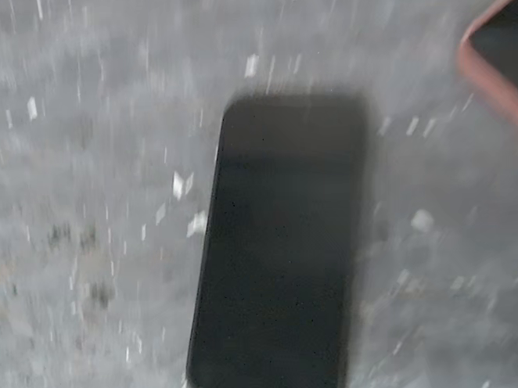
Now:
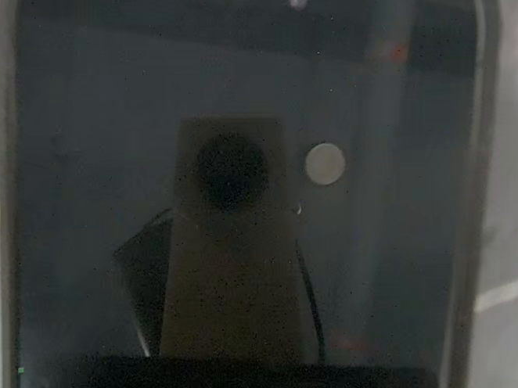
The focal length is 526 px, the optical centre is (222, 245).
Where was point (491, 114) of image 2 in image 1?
[363, 178]
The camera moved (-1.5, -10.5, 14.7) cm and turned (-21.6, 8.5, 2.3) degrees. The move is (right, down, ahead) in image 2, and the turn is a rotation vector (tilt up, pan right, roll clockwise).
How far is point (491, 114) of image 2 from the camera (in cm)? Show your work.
Same point in image 1: (363, 178)
Lens distortion: small, but non-square pixels can throw off triangulation
Depth ≈ 8.3 cm
